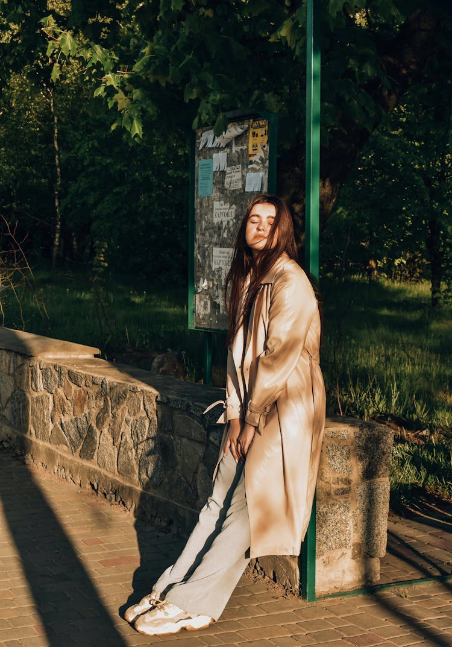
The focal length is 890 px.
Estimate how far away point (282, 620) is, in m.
4.30
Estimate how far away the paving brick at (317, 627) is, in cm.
421.9
